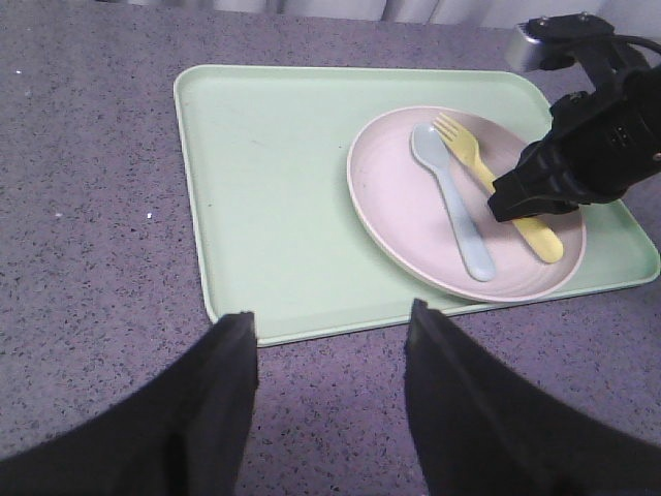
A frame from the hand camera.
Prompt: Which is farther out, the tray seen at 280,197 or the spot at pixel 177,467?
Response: It's the tray seen at 280,197.

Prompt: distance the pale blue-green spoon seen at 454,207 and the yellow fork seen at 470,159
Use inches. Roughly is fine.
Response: They're about 2 in apart.

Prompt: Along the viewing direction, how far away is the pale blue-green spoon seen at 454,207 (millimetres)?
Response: The depth is 412 mm.

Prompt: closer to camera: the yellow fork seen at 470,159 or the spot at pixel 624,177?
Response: The spot at pixel 624,177 is in front.

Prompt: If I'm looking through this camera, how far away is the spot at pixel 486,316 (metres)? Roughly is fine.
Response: About 0.37 m.

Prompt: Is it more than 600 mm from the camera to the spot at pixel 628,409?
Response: no

